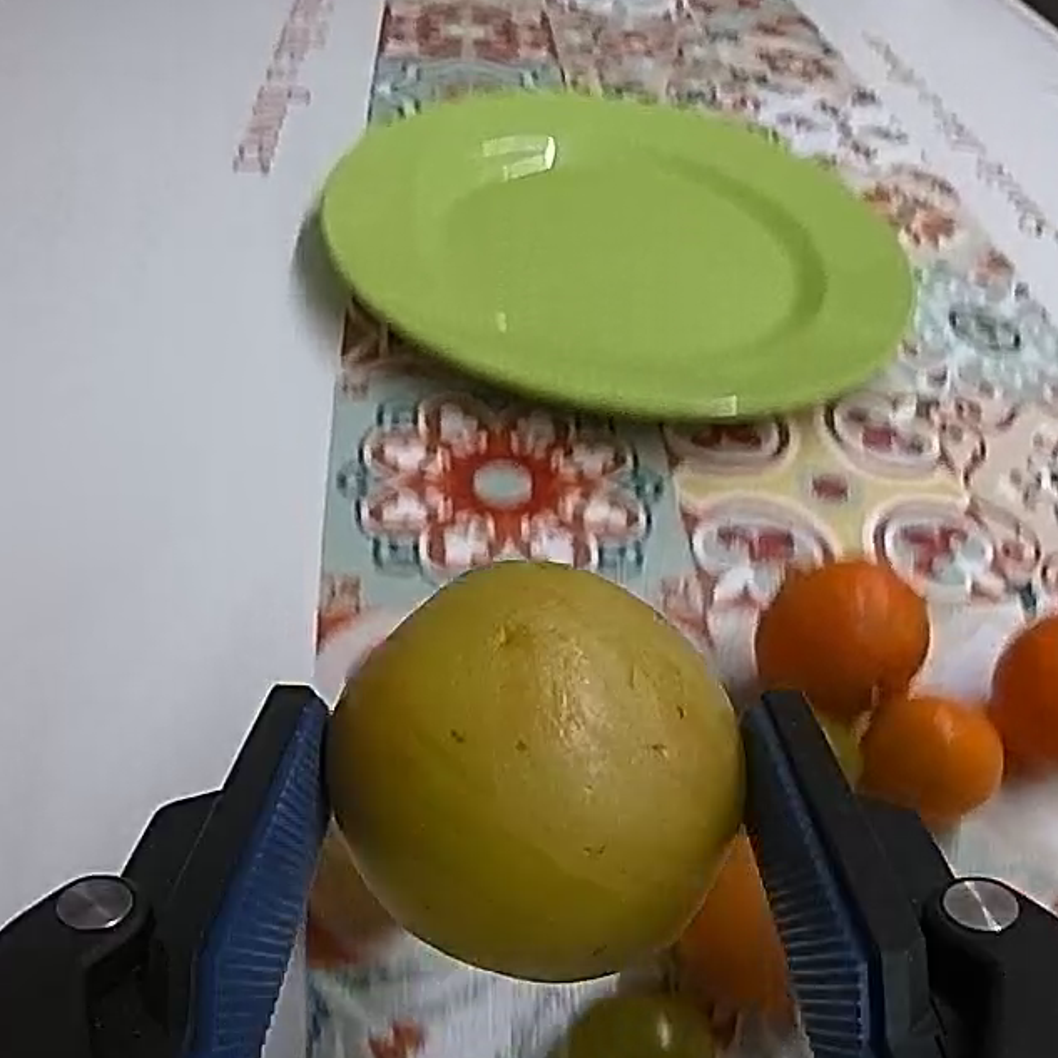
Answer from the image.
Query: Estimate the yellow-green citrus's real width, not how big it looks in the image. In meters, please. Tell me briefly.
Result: 0.046 m
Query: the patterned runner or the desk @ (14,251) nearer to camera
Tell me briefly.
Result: The patterned runner, by the look of it.
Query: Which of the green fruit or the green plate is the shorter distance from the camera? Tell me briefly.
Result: The green fruit is nearer.
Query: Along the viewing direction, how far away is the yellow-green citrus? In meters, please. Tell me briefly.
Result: Maybe 0.097 m.
